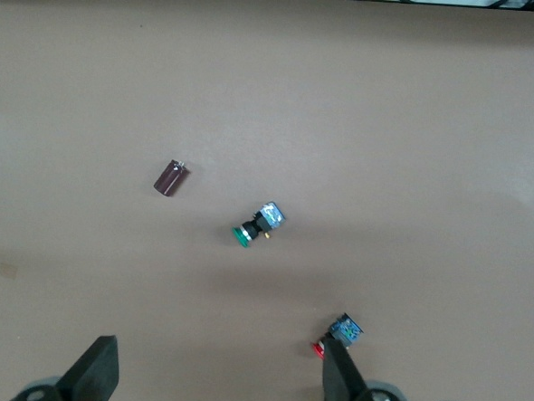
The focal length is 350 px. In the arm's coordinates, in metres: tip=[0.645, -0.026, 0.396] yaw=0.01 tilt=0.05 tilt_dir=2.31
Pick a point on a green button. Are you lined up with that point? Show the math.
Green button: at (257, 224)
Where the gripper would land: (245, 239)
Error right in the picture ≈ 0.018 m
Error up in the picture ≈ 0.021 m
Picture right, in the arm's axes = (cos(yaw), sin(yaw)) = (cos(0.01), sin(0.01)) = (1.000, 0.010)
Picture up, in the arm's axes = (-sin(yaw), cos(yaw)) = (-0.010, 1.000)
Move = error right × picture right + error up × picture up = 0.018 × (1.000, 0.010) + 0.021 × (-0.010, 1.000) = (0.018, 0.021) m
Goal = tip + move = (0.645, -0.026) + (0.018, 0.021) = (0.663, -0.005) m
Length of the move = √(0.018² + 0.021²) = 0.028 m
Lined up (within 0.02 m)? 0.028 ≥ 0.02, so no
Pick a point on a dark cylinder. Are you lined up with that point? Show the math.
Dark cylinder: at (171, 176)
Where the gripper would land: (245, 239)
Error right in the picture ≈ -0.111 m
Error up in the picture ≈ 0.095 m
Picture right, in the arm's axes = (cos(yaw), sin(yaw)) = (cos(0.01), sin(0.01)) = (1.000, 0.010)
Picture up, in the arm's axes = (-sin(yaw), cos(yaw)) = (-0.010, 1.000)
Move = error right × picture right + error up × picture up = -0.111 × (1.000, 0.010) + 0.095 × (-0.010, 1.000) = (-0.112, 0.094) m
Goal = tip + move = (0.645, -0.026) + (-0.112, 0.094) = (0.533, 0.068) m
Length of the move = √((-0.112)² + 0.094²) = 0.146 m
Lined up (within 0.02 m)? 0.146 ≥ 0.02, so no
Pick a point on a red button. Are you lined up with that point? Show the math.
Red button: at (346, 329)
Where the gripper would land: (245, 239)
Error right in the picture ≈ 0.156 m
Error up in the picture ≈ -0.145 m
Picture right, in the arm's axes = (cos(yaw), sin(yaw)) = (cos(0.01), sin(0.01)) = (1.000, 0.010)
Picture up, in the arm's axes = (-sin(yaw), cos(yaw)) = (-0.010, 1.000)
Move = error right × picture right + error up × picture up = 0.156 × (1.000, 0.010) + (-0.145) × (-0.010, 1.000) = (0.157, -0.143) m
Goal = tip + move = (0.645, -0.026) + (0.157, -0.143) = (0.802, -0.169) m
Length of the move = √(0.157² + (-0.143)²) = 0.212 m
Lined up (within 0.02 m)? 0.212 ≥ 0.02, so no
